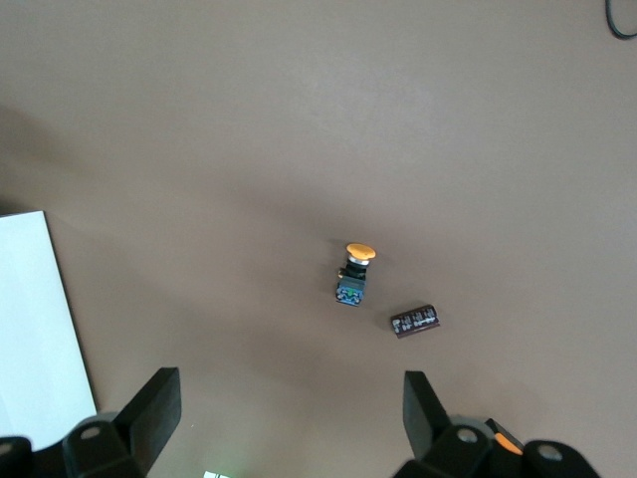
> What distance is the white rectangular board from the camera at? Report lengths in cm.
54.0
